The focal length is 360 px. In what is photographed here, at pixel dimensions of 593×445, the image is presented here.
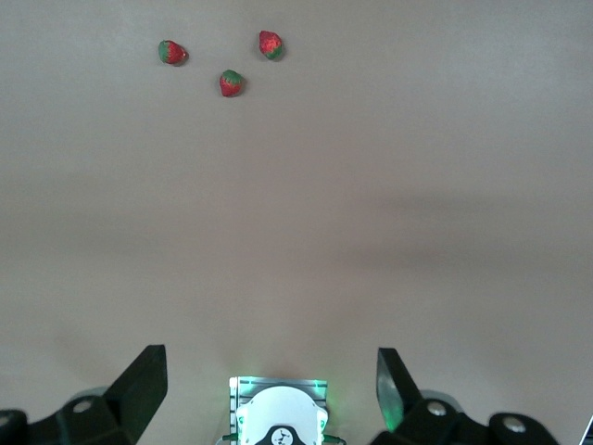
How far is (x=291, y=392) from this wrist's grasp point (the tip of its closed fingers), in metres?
0.60

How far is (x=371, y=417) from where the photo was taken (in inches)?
29.93

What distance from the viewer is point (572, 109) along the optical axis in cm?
55.1

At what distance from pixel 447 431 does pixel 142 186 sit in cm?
58.5

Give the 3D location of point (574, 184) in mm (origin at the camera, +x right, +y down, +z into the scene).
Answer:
(460, -65, 592)

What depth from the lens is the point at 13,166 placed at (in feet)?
1.87

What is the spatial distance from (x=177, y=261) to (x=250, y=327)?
0.18m

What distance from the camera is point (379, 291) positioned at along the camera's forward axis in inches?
25.81

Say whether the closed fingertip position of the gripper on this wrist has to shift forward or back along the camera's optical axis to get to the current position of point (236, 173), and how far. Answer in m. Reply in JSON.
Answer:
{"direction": "forward", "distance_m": 0.416}

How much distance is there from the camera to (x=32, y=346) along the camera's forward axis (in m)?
0.69

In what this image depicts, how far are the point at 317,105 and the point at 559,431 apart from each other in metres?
0.87

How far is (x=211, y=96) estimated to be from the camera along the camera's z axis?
541mm

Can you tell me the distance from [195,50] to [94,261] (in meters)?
0.40

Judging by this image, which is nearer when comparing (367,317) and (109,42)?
(109,42)

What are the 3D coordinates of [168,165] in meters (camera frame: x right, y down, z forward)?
(-0.210, -0.094, 0.574)

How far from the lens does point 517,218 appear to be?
610 millimetres

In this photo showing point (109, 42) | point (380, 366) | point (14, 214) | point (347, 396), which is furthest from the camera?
point (347, 396)

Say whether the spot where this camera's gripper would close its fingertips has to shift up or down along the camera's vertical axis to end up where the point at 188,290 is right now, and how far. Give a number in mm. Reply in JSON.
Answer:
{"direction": "down", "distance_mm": 62}

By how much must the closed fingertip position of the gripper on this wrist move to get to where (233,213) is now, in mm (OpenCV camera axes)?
(-100, -77, 439)

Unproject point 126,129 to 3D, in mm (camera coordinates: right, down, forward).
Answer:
(-268, -147, 554)

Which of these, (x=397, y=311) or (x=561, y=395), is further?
(x=561, y=395)

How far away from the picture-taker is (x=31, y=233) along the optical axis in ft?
2.00

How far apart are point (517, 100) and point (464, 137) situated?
9.3 centimetres

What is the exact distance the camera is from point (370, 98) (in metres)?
0.54

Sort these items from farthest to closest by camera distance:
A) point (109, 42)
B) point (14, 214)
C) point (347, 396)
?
point (347, 396) → point (14, 214) → point (109, 42)

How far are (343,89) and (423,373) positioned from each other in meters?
0.57

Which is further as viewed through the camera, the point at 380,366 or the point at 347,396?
the point at 347,396
